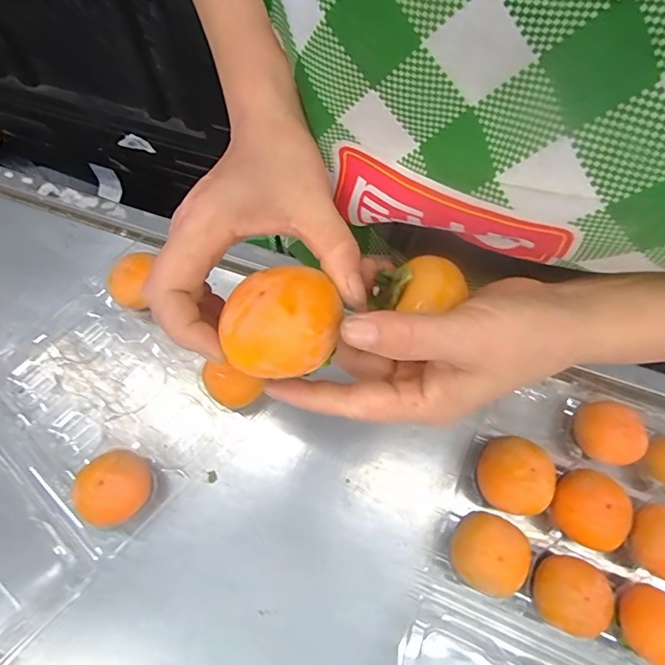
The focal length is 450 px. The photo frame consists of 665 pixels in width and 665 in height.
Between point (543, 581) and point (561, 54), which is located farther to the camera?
point (543, 581)

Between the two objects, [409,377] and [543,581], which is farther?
[543,581]

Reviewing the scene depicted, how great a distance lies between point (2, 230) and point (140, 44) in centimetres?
24.1

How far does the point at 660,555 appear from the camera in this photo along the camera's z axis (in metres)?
0.34

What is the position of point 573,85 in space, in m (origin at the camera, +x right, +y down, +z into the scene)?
(0.085, -0.087, 0.159)

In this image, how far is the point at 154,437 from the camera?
15.41 inches

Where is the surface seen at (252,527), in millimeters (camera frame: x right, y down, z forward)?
(-67, 165, 379)

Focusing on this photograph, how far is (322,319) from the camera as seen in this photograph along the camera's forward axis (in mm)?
191

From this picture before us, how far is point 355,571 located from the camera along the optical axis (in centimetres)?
36.6

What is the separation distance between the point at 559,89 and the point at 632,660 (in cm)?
40.7

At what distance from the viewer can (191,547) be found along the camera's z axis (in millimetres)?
373

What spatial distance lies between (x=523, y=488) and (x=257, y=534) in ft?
0.71

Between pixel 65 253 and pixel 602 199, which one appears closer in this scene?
pixel 602 199

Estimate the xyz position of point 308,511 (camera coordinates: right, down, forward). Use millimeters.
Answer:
(-21, 152, 382)

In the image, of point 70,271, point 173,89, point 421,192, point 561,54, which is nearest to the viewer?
point 561,54

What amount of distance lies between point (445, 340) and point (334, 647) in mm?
298

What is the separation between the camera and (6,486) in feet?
1.26

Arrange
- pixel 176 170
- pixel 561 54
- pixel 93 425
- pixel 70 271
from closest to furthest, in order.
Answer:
1. pixel 561 54
2. pixel 93 425
3. pixel 70 271
4. pixel 176 170

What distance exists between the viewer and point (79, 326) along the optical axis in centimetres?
42.5

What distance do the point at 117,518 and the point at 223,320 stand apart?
23.8 cm

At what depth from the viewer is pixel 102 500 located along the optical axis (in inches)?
13.27

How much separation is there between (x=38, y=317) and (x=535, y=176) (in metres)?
0.44

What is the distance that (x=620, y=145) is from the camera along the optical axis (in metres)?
0.16
